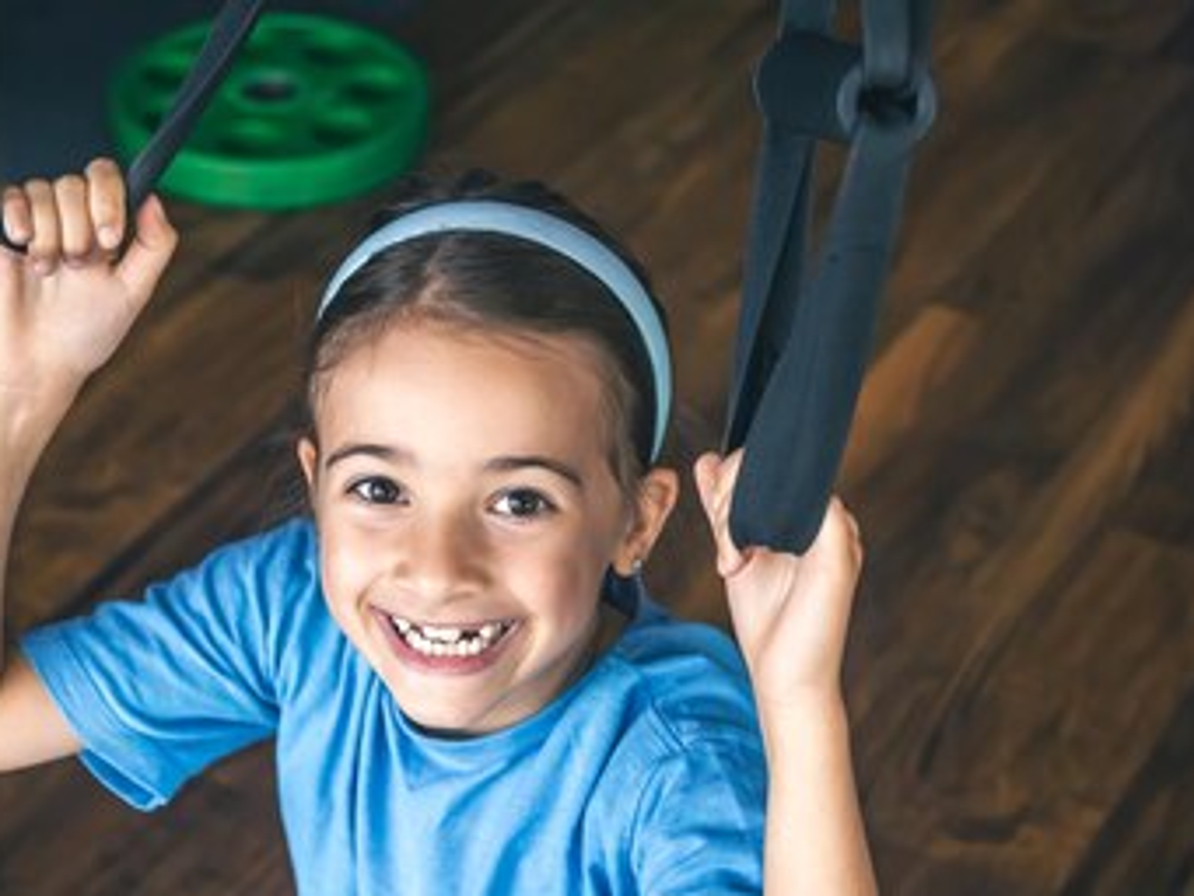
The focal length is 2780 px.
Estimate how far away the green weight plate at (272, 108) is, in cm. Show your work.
Opposite edges: (106, 106), (432, 106)
Actual span ≈ 31.8 cm
Span in pixels = 432 − 106 = 326 px
Distance from the camera = focal length × actual span ÷ span in pixels = 2780 × 31.8 ÷ 326 = 271.2 cm
